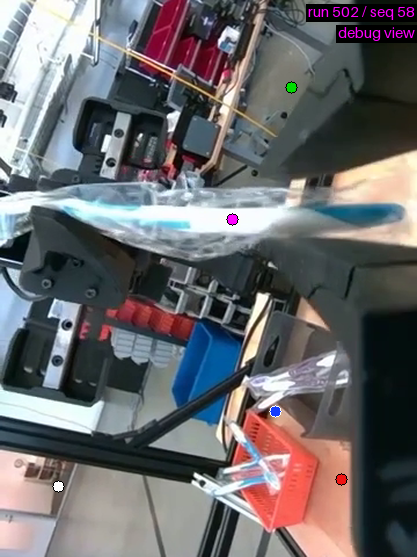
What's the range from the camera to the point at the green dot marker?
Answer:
342 centimetres
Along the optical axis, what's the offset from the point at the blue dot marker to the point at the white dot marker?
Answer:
475 centimetres
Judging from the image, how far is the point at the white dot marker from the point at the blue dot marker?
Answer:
586 centimetres
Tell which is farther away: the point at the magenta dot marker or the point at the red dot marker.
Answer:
The point at the red dot marker
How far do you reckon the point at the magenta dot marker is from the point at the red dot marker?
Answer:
52 centimetres
